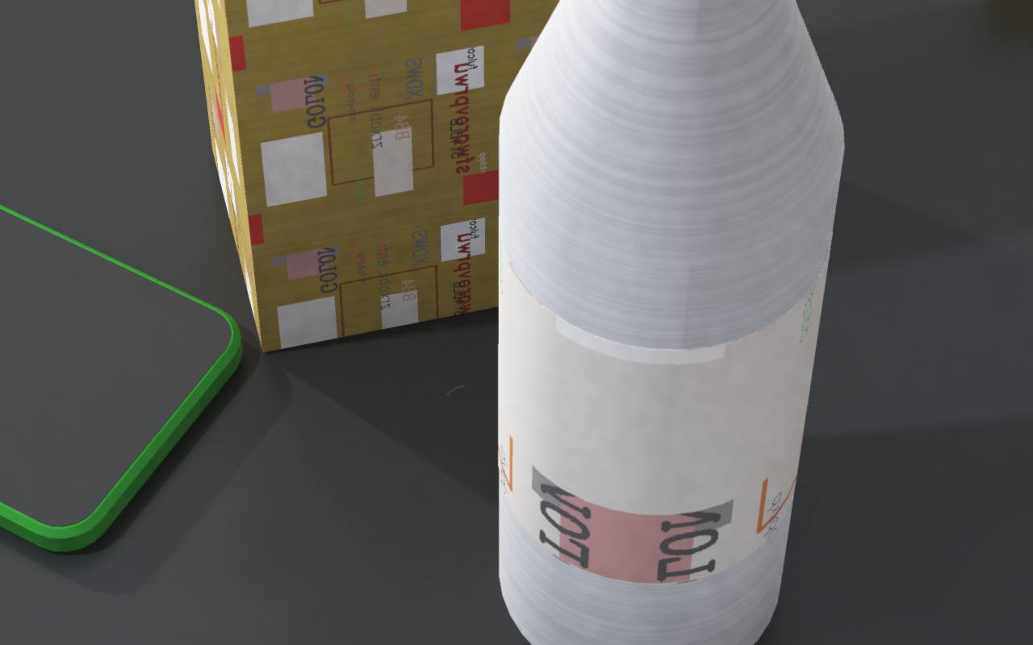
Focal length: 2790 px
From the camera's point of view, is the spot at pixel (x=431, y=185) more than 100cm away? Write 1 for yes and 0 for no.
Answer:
0
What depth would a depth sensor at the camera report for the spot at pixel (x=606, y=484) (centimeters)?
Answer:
51.9
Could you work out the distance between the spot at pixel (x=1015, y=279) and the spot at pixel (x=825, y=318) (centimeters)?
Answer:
4.6
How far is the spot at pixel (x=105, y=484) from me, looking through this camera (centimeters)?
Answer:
59.6
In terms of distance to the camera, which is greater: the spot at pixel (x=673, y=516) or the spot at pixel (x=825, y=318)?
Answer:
spot at pixel (x=825, y=318)
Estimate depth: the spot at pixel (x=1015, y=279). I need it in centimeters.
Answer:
64.3
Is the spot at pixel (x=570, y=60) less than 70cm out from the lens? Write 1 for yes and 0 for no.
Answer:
1
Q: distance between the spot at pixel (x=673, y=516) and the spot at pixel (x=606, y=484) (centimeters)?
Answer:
1.5
